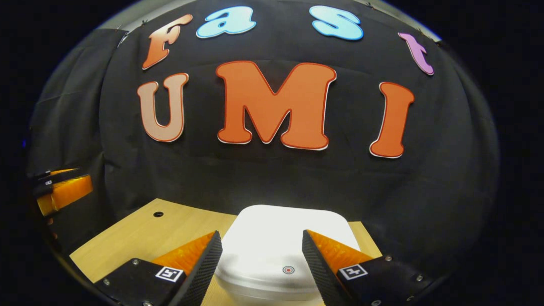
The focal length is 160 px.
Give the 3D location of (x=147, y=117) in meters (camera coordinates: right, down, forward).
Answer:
(-0.491, -0.178, 0.487)

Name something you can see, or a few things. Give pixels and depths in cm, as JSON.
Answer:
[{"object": "light wood-grain tabletop", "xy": [137, 242], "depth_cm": 33.0}, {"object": "small black-and-white square marker", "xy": [167, 274], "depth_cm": 4.9}]

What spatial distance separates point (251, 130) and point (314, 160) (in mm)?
213

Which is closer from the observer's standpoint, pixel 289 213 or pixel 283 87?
pixel 289 213

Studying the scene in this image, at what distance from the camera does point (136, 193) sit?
560 millimetres

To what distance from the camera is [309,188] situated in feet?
1.695

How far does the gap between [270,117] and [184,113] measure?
0.950 ft

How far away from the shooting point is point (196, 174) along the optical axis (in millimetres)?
558

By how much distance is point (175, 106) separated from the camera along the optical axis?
18.04 inches

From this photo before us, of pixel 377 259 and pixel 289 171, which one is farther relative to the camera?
pixel 289 171

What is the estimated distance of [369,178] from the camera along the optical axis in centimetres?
47.6

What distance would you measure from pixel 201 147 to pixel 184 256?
474 millimetres

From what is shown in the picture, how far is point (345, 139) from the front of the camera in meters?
0.439

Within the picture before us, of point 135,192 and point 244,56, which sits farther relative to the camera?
point 135,192

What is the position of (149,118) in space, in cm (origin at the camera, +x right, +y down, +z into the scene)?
(-47.8, -16.9, 48.8)

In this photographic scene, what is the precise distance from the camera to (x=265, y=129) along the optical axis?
453mm

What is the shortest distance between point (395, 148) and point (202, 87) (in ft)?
2.154

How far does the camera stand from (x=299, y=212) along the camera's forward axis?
0.893ft
